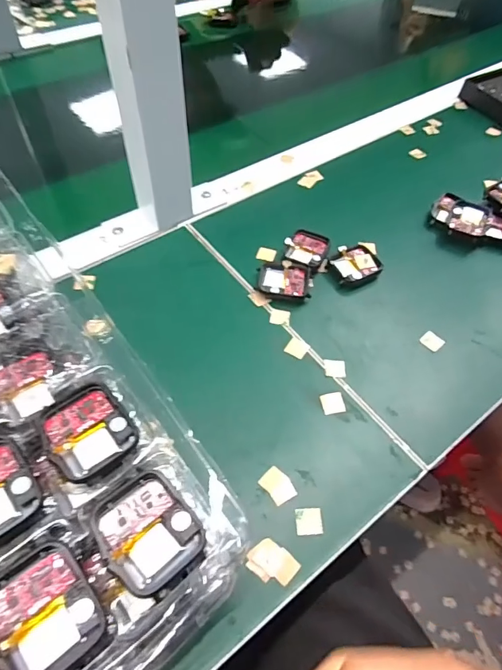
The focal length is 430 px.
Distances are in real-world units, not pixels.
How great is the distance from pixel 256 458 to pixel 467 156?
1.458 ft

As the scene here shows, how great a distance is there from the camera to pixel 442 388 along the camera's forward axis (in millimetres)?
330

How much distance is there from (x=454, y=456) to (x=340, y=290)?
789mm

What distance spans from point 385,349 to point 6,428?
268 mm

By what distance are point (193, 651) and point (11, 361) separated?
0.602ft

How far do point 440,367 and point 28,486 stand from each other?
295 mm

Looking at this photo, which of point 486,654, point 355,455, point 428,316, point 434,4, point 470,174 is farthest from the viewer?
point 434,4

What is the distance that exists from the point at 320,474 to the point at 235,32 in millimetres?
755

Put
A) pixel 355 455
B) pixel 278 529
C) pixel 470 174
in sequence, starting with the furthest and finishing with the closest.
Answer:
pixel 470 174, pixel 355 455, pixel 278 529

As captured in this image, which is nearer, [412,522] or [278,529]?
[278,529]

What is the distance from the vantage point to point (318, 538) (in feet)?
0.869

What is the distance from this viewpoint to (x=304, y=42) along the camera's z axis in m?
1.984

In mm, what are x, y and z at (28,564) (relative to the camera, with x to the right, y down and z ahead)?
(-90, 93, 175)

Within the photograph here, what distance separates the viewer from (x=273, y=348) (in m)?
0.342

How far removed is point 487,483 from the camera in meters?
0.799

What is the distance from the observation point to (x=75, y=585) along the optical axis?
0.174 meters

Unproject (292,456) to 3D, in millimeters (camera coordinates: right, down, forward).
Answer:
(28, 83, 294)

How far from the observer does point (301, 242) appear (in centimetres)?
40.4

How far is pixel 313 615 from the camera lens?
317 mm

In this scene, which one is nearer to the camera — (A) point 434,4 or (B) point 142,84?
(B) point 142,84

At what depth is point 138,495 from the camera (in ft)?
0.630

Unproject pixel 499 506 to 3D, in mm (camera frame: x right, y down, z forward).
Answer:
(458, 315, 798)

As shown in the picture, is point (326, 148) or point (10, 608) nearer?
point (10, 608)
